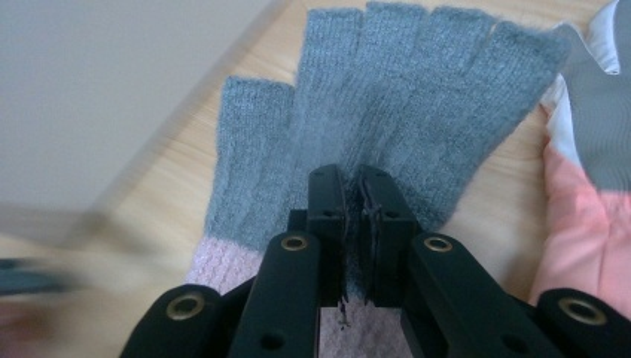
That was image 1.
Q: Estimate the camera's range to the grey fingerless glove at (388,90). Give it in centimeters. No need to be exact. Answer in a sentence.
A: The camera is 11 centimetres from the grey fingerless glove at (388,90).
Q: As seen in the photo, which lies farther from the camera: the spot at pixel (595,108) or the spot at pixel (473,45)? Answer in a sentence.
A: The spot at pixel (595,108), it's more distant.
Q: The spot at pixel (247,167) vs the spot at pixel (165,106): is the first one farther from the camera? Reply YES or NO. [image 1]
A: NO
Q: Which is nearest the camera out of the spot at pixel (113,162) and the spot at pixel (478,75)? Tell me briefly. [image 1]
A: the spot at pixel (478,75)
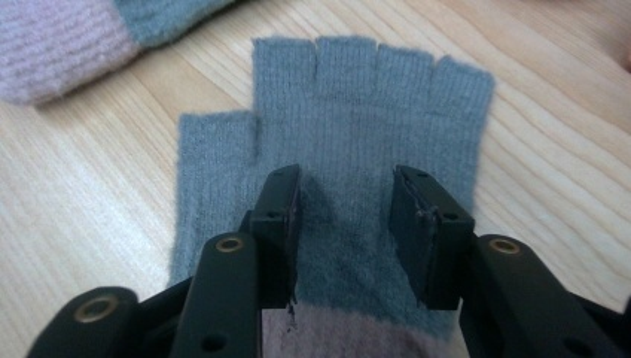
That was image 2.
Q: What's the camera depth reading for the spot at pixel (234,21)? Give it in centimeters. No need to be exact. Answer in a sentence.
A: The camera is 15 centimetres from the spot at pixel (234,21).
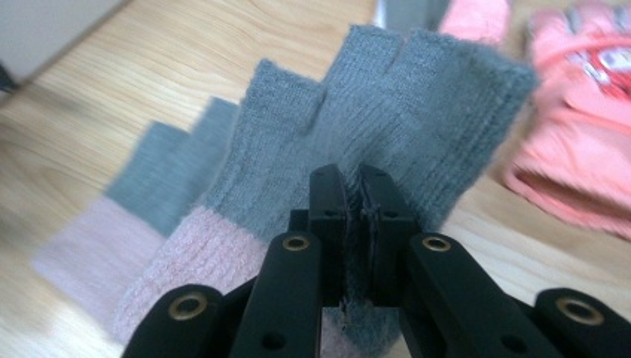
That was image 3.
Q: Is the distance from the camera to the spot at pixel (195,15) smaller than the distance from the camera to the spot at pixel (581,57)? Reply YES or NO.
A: NO
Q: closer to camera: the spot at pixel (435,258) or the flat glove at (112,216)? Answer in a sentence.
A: It looks like the spot at pixel (435,258) is nearer.
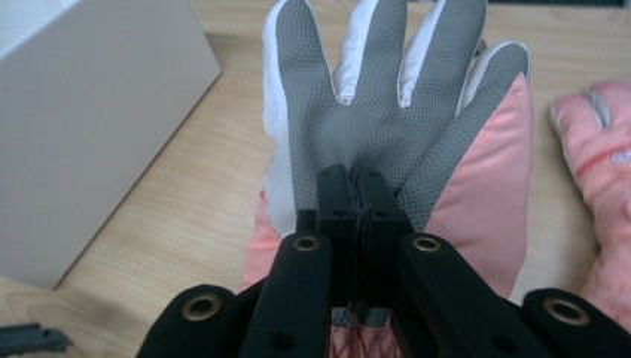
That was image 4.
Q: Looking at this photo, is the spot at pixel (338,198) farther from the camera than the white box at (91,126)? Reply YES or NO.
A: NO
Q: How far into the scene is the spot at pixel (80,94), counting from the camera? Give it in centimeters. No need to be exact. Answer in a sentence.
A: The camera is 25 centimetres from the spot at pixel (80,94).
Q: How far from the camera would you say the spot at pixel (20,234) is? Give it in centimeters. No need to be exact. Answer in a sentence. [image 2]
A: I'd estimate 12 centimetres.
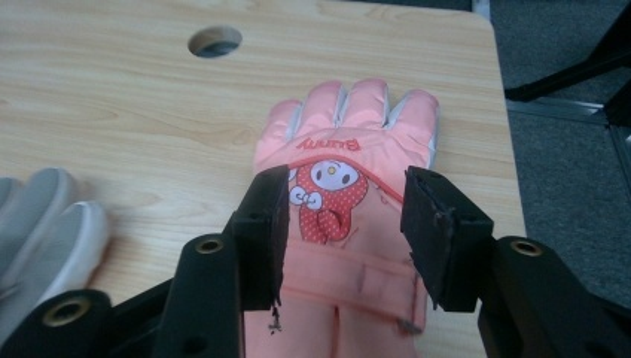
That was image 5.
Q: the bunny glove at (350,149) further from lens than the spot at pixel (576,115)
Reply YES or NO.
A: NO
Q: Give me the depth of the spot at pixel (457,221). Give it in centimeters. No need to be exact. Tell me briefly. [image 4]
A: 11 centimetres.
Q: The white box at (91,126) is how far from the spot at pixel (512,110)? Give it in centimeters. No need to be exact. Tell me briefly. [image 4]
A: Straight line: 29 centimetres.
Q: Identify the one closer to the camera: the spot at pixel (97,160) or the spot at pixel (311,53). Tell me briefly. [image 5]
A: The spot at pixel (97,160), it seems.
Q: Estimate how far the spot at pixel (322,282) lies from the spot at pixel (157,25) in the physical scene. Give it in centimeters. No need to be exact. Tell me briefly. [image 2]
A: Around 12 centimetres, point to point.
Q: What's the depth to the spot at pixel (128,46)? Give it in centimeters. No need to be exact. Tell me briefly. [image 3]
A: Looks like 28 centimetres.
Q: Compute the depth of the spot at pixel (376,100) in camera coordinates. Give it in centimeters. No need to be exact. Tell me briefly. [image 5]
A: 20 centimetres or so.
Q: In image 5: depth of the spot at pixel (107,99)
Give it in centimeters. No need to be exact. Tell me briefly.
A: Around 26 centimetres.
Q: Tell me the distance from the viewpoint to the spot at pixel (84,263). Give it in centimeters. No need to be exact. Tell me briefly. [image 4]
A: Roughly 27 centimetres.
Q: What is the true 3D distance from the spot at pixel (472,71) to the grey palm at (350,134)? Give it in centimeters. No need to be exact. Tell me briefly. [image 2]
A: Just about 6 centimetres.
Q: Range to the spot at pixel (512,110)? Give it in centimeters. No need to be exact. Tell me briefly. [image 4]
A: 11 centimetres or so.
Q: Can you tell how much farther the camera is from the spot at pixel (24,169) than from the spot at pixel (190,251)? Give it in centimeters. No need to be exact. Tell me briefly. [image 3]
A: Roughly 6 centimetres farther from the camera.
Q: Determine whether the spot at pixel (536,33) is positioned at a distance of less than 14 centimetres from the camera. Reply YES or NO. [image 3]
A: NO
